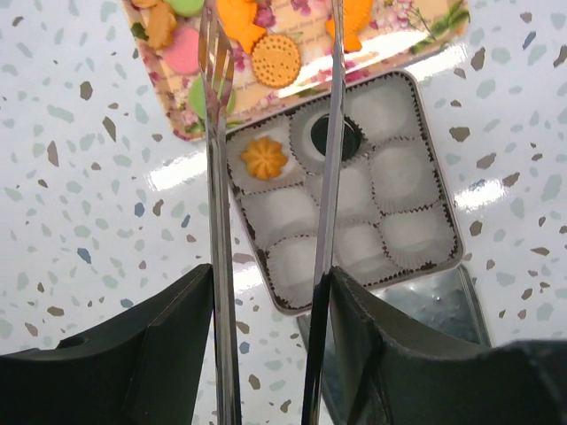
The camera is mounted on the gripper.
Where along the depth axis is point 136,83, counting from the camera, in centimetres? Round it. 35 centimetres, roughly.
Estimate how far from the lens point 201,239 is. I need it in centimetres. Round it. 38 centimetres.
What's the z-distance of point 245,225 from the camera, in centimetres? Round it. Around 33 centimetres.
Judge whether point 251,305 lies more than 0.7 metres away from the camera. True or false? false
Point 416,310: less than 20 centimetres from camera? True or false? false
